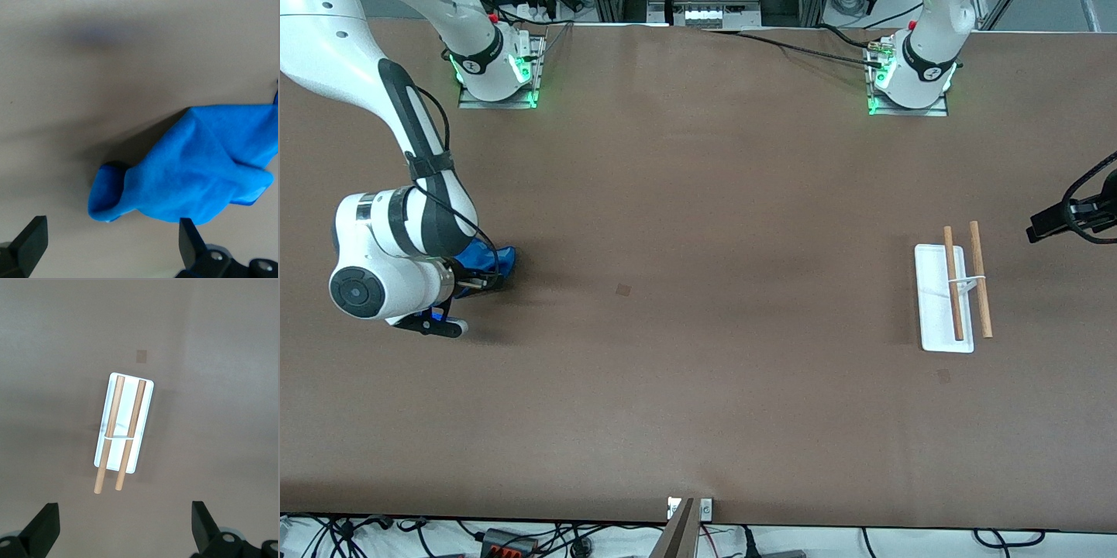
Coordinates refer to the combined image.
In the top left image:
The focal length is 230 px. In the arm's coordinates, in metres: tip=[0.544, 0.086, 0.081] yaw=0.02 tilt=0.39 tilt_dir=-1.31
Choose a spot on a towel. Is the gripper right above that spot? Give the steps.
Towel: pixel (198, 174)
Spot straight below the gripper: (111, 158)
Gap right in the image ≈ 0.082 m
Gap up in the image ≈ -0.003 m
Image right, in the arm's axes = (cos(yaw), sin(yaw)) = (cos(0.02), sin(0.02)) = (1.000, 0.020)
Image up, in the arm's axes = (-sin(yaw), cos(yaw)) = (-0.020, 1.000)
Move = gap right × image right + gap up × image up = 0.082 × (1.000, 0.020) + (-0.003) × (-0.020, 1.000) = (0.082, -0.001) m
Target = tip + move = (0.544, 0.086) + (0.082, -0.001) = (0.626, 0.085) m
Length of the move = √(0.082² + (-0.001)²) = 0.082 m
Lined up (within 0.02 m)? 0.082 ≥ 0.02, so no
